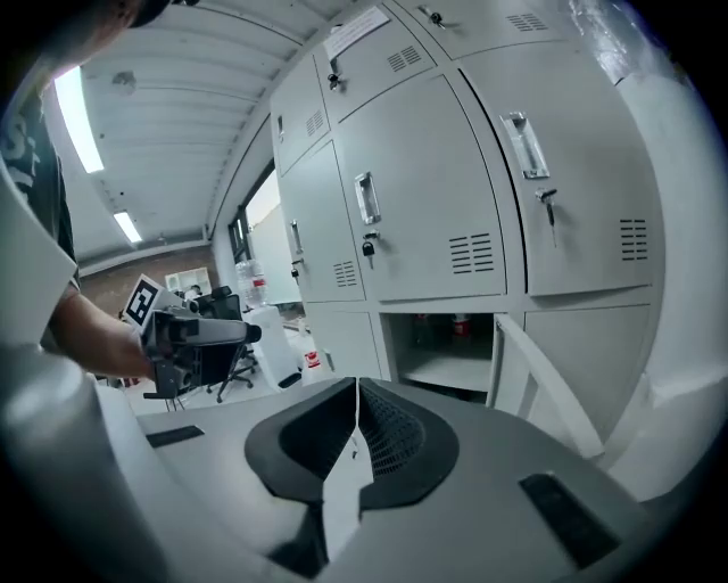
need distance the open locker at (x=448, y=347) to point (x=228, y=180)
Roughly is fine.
Somewhere around 310 cm.

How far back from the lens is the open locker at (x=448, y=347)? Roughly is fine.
53 cm or so.

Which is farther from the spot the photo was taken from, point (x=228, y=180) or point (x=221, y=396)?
The more distant is point (x=228, y=180).

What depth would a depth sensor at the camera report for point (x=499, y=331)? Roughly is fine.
Close to 25 cm.

